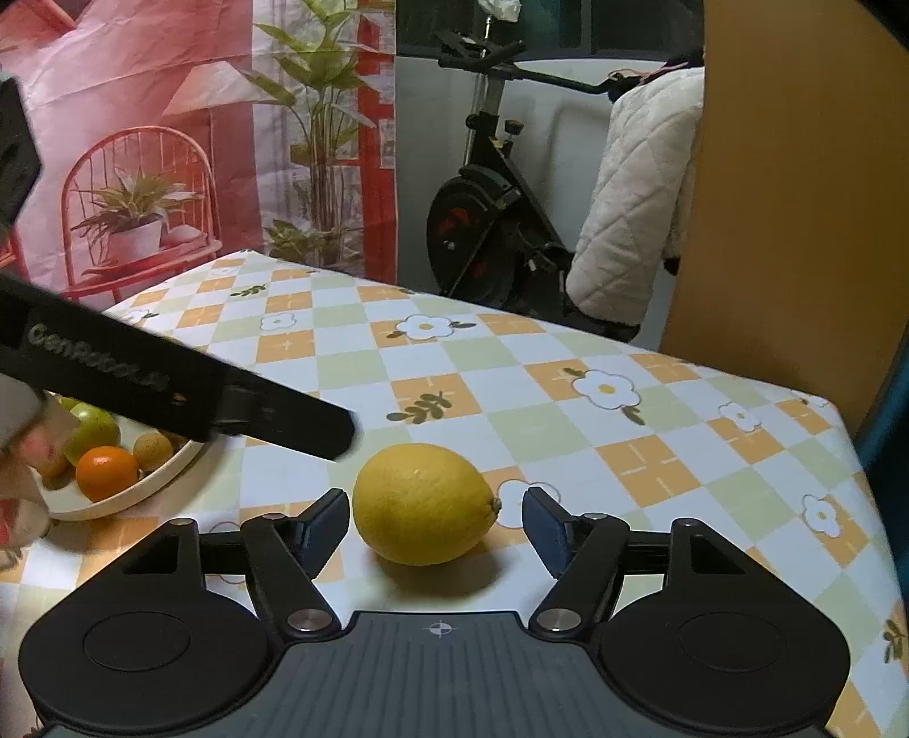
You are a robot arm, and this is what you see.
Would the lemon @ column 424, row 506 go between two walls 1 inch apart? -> no
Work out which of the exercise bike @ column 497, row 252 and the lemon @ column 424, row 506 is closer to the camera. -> The lemon, it seems.
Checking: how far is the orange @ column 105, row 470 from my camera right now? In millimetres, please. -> About 190 millimetres.
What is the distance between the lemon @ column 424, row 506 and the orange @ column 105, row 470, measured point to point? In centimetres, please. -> Looks like 19.1 centimetres.
